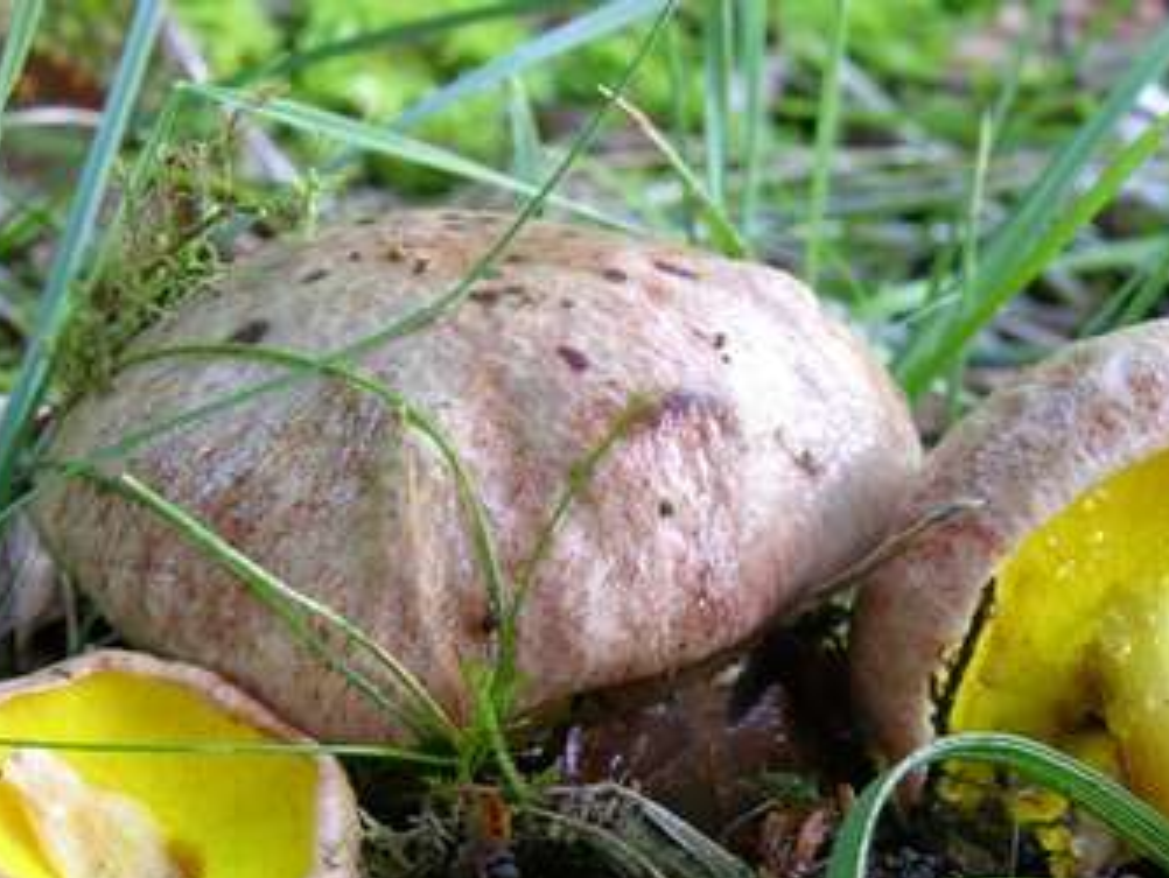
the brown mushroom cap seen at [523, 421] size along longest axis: 3 inches
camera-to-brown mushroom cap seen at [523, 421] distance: 10 inches
